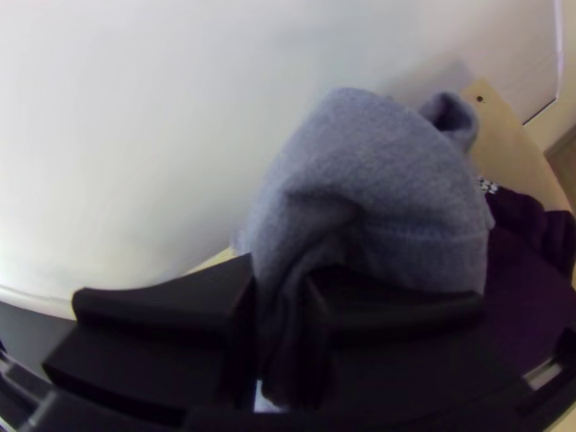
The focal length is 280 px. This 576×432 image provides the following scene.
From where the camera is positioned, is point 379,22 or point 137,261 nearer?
point 379,22

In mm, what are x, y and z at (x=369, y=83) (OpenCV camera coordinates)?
(107, -169, 316)

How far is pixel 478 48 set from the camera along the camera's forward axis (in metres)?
0.269

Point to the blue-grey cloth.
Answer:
[376,167]

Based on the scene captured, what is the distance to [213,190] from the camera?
465 millimetres

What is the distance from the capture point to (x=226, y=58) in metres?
0.253

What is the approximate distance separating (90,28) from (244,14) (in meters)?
0.163

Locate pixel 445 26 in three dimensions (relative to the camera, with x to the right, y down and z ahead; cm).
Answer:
(20.4, -23.2, 24.2)

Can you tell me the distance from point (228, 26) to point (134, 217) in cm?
41.7

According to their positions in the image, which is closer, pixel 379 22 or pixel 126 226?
pixel 379 22

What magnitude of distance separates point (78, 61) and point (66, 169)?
0.689 ft

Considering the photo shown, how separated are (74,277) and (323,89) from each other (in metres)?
0.972

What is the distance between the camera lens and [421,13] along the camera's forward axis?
0.745 ft

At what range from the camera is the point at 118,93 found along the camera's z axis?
25.2 cm

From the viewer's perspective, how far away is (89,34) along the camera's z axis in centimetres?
17.5

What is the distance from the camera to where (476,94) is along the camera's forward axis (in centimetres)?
21.6

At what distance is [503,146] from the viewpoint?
19.4cm

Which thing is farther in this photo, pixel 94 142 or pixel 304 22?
pixel 94 142
